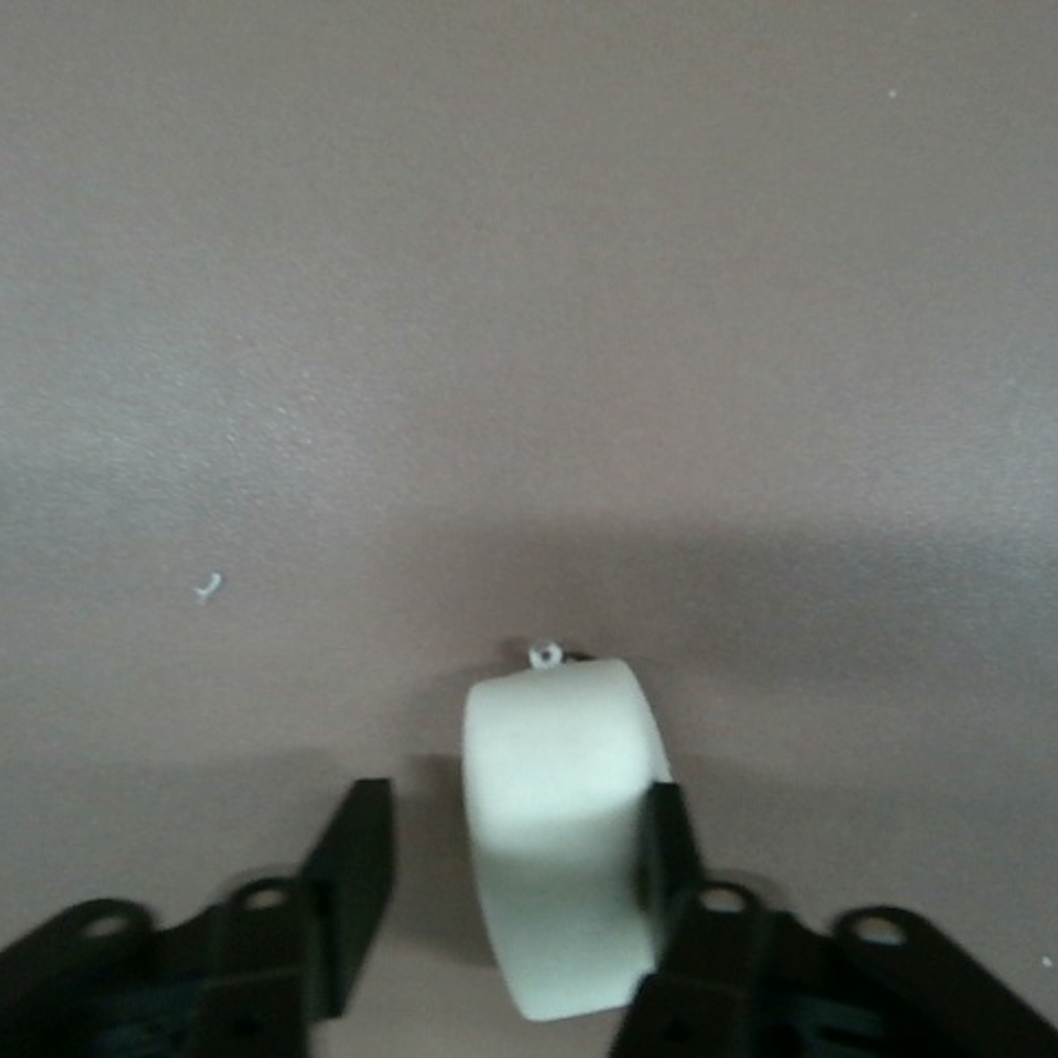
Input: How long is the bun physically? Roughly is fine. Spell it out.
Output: two inches
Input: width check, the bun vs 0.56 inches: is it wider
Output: yes
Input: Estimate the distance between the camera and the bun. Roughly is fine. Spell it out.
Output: six inches
